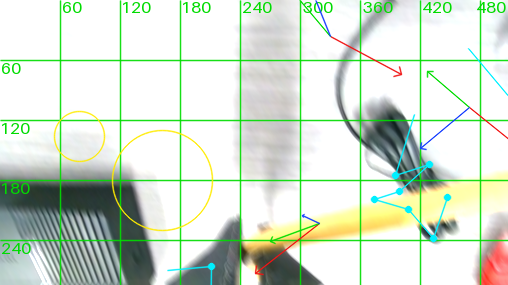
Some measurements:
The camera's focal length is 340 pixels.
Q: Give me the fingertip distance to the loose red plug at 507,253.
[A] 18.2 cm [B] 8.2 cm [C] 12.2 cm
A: C
